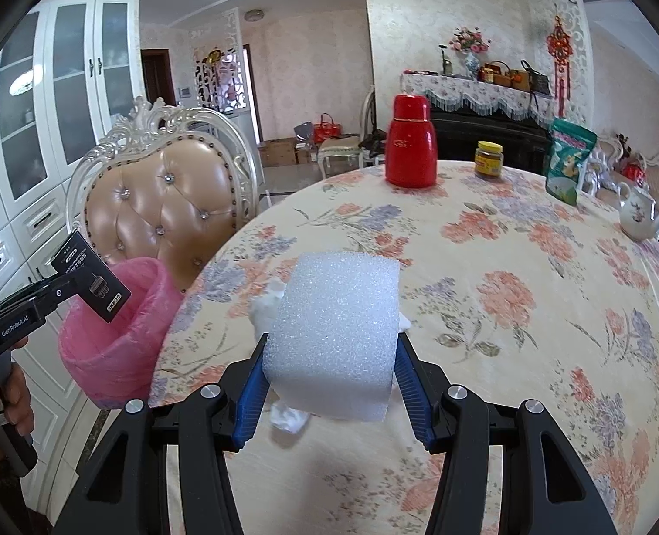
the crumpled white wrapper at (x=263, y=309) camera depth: 23.6 centimeters
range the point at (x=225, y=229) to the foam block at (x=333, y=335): 61.4 centimeters
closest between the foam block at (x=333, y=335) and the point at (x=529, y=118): the foam block at (x=333, y=335)
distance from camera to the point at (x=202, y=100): 271.7 centimeters
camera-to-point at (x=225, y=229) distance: 63.8 centimeters
